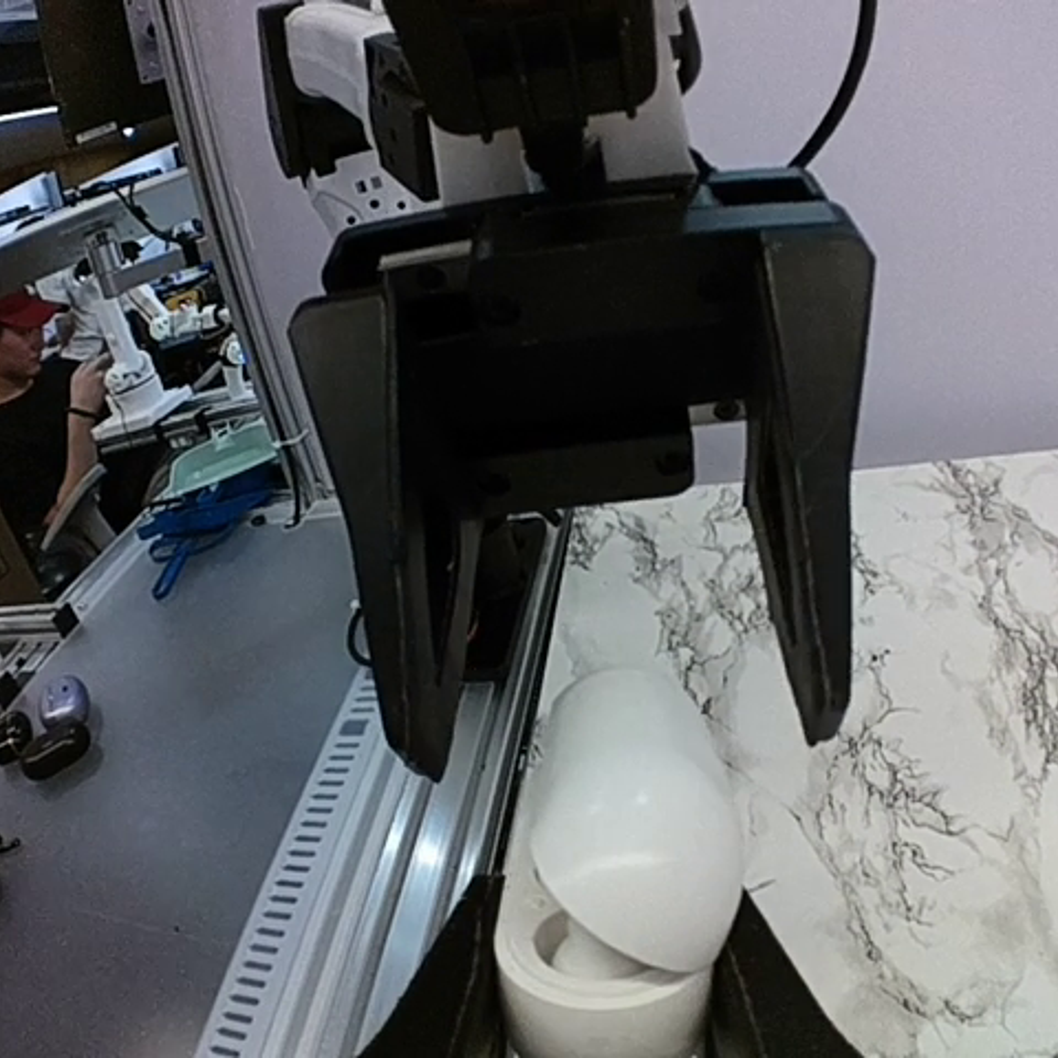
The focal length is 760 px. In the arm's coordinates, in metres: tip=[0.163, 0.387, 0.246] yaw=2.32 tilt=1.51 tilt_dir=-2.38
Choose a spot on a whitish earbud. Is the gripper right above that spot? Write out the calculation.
Whitish earbud: pixel (574, 962)
Going straight down, the gripper lands at: (606, 910)
Gap right in the image ≈ -0.001 m
Gap up in the image ≈ -0.018 m
Image right, in the arm's axes = (cos(yaw), sin(yaw)) = (cos(2.32), sin(2.32)) = (-0.681, 0.732)
Image up, in the arm's axes = (-sin(yaw), cos(yaw)) = (-0.732, -0.681)
Move = gap right * image right + gap up * image up = -0.001 * (-0.681, 0.732) + (-0.018) * (-0.732, -0.681) = (0.014, 0.012) m
New position = tip + move = (0.163, 0.387) + (0.014, 0.012) = (0.177, 0.399) m
Distance to move = sqrt(0.014^2 + 0.012^2) = 0.018 m
Lined up (within 0.02 m)? 0.018 < 0.02, so yes
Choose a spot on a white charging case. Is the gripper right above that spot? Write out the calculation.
White charging case: pixel (600, 1010)
Going straight down, the gripper lands at: (606, 910)
Gap right in the image ≈ 0.002 m
Gap up in the image ≈ -0.025 m
Image right, in the arm's axes = (cos(yaw), sin(yaw)) = (cos(2.32), sin(2.32)) = (-0.681, 0.732)
Image up, in the arm's axes = (-sin(yaw), cos(yaw)) = (-0.732, -0.681)
Move = gap right * image right + gap up * image up = 0.002 * (-0.681, 0.732) + (-0.025) * (-0.732, -0.681) = (0.017, 0.018) m
New position = tip + move = (0.163, 0.387) + (0.017, 0.018) = (0.180, 0.405) m
Distance to move = sqrt(0.017^2 + 0.018^2) = 0.025 m
Lined up (within 0.02 m)? 0.025 >= 0.02, so no
